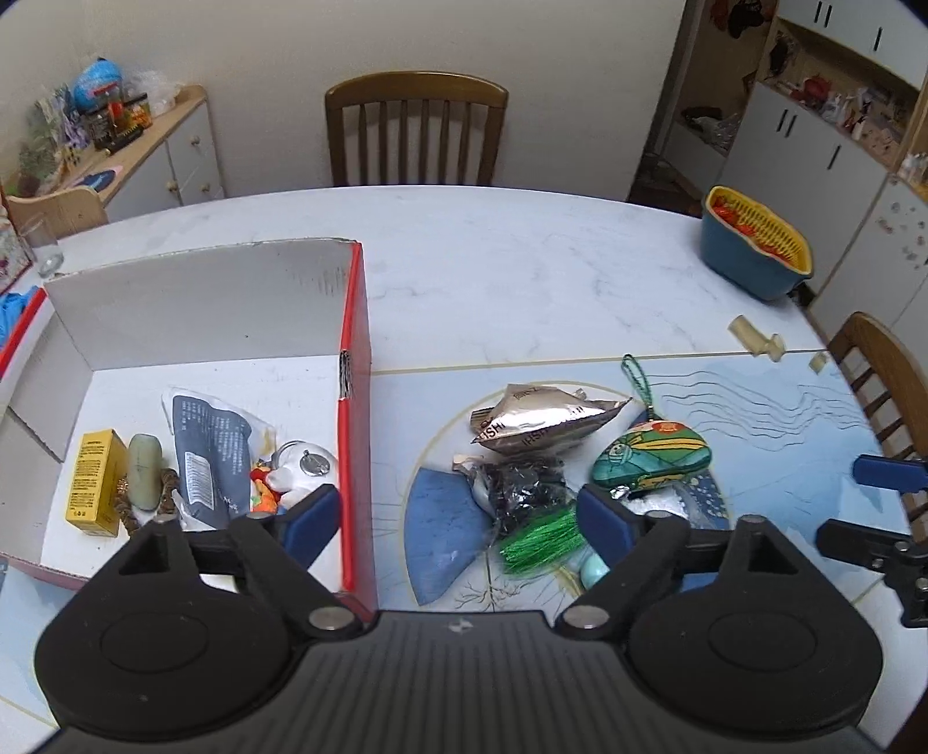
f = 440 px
Operator: To grasp the gold foil packet at (533,417), what opening width is needed? Use a full sentence.
Robot: The breadth of the gold foil packet at (533,417) is about 4.1 cm.
Operator: How far into the scene is the gold foil packet at (533,417), counting from the camera? Use a full sentence.
Robot: The estimated depth of the gold foil packet at (533,417) from the camera is 25.8 cm.
Operator: I want to know how far the yellow carton at (101,456) is from the camera. Use a full sentence.
Robot: The distance from the camera to the yellow carton at (101,456) is 22.6 cm.
